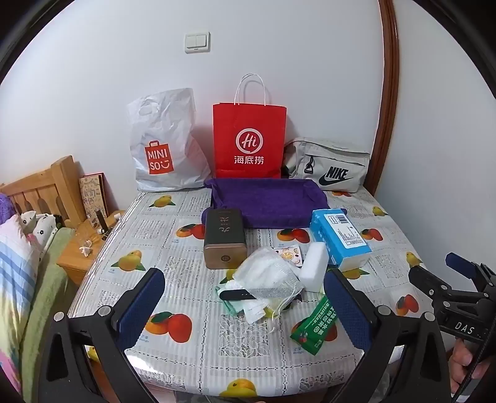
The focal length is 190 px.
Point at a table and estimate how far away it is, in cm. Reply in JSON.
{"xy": [192, 369], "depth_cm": 20.4}
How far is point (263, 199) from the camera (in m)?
0.578
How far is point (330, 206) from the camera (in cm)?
57.4
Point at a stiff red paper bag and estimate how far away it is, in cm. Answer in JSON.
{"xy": [250, 139], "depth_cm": 56.5}
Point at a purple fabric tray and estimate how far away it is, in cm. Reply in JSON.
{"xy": [268, 200], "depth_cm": 57.2}
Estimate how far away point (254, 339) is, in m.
0.254
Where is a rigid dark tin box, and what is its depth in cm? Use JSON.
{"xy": [225, 237], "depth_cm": 35.3}
